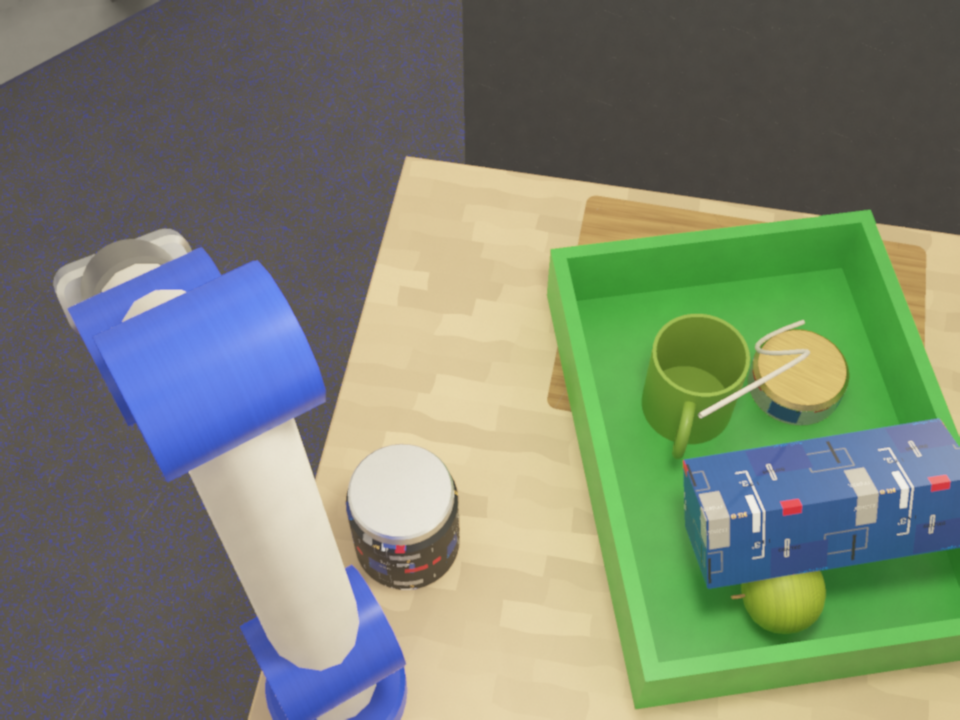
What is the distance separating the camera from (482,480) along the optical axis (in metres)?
1.082

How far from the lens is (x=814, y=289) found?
1182mm

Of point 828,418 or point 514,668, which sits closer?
point 514,668

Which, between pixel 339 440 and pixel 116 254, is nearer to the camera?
pixel 116 254

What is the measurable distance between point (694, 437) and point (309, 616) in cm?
43.1

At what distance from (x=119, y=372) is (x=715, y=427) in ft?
2.035

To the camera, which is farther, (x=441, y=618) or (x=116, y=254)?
(x=441, y=618)

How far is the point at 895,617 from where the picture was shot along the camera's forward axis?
101.4cm

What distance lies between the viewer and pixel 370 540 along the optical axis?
95.8 centimetres

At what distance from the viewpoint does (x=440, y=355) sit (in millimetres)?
1148

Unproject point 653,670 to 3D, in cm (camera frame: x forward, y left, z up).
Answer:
(91.8, -12.9, -23.1)

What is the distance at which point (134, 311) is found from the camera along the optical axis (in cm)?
72.7

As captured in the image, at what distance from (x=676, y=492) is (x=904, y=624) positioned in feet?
0.698

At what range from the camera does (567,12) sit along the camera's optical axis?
152.9 cm

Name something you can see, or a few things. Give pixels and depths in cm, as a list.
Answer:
- mug (693, 367): 113.3 cm

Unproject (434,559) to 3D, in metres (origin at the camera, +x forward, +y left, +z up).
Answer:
(0.987, 0.036, -0.159)

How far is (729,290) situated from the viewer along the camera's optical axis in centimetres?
118.2

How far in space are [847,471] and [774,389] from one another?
0.519ft
